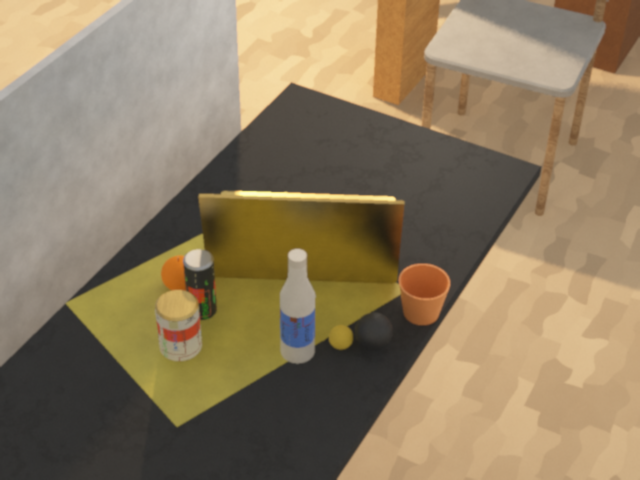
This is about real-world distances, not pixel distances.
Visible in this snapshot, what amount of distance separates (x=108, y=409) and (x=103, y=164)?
61.0 centimetres

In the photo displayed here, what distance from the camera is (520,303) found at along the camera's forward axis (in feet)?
10.462

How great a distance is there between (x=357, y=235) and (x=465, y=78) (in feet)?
5.902

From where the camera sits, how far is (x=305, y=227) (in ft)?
6.707

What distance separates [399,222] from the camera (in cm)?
202.4

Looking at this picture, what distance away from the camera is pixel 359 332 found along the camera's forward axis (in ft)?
6.581

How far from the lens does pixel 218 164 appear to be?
7.939ft

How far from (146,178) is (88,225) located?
0.662 ft

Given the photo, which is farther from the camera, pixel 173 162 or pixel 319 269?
pixel 173 162

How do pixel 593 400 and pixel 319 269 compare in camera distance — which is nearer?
pixel 319 269

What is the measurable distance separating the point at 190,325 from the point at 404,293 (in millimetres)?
382

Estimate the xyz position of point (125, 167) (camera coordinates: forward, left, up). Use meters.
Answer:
(2.426, 0.410, 0.153)

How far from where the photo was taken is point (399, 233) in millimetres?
2047

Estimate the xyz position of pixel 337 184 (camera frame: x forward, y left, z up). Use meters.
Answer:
(2.376, -0.036, 0.115)

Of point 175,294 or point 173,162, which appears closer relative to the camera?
point 175,294

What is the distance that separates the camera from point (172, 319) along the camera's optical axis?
6.362 ft

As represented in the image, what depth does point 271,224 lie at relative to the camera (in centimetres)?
204.2

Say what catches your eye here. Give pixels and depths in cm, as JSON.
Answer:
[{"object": "bottle", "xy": [297, 311], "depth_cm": 192.5}, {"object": "laptop", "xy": [307, 225], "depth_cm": 204.0}]
